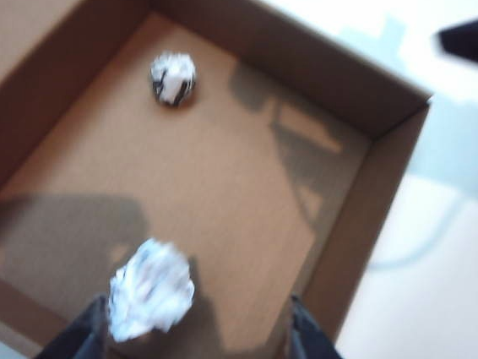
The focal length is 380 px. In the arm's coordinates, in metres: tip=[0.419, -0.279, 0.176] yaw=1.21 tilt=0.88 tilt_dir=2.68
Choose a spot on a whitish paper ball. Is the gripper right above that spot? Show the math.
Whitish paper ball: at (172, 69)
Where the gripper would land: (189, 308)
Gap right in the image: about -0.020 m
Gap up in the image: about 0.137 m
Image right, in the arm's axes = (cos(yaw), sin(yaw)) = (cos(1.21), sin(1.21)) = (0.353, 0.936)
Image up, in the arm's axes = (-sin(yaw), cos(yaw)) = (-0.936, 0.353)
Move = gap right * image right + gap up * image up = -0.020 * (0.353, 0.936) + 0.137 * (-0.936, 0.353) = (-0.135, 0.030) m
Target = tip + move = (0.419, -0.279) + (-0.135, 0.030) = (0.284, -0.249) m
Length of the move = sqrt((-0.135)^2 + 0.030^2) = 0.138 m
Lined up (within 0.02 m)? 0.138 >= 0.02, so no
